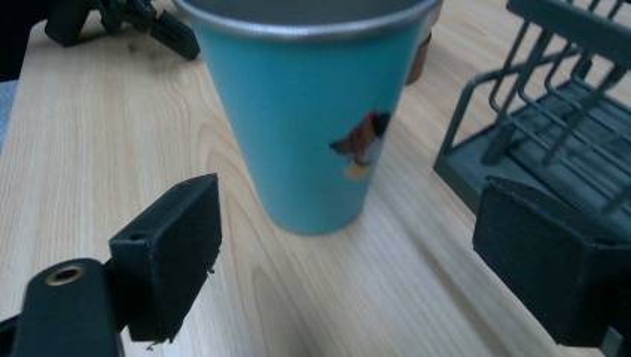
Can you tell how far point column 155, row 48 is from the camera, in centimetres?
30.1 cm.
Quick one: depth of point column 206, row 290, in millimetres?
The camera is 149 mm from point column 206, row 290.
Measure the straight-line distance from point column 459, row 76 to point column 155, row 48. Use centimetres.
The distance is about 27.4 cm.
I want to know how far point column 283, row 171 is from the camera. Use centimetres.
Estimated at 12.5 cm.
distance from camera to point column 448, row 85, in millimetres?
Maybe 257 mm.
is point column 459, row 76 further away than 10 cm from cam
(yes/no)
Yes.
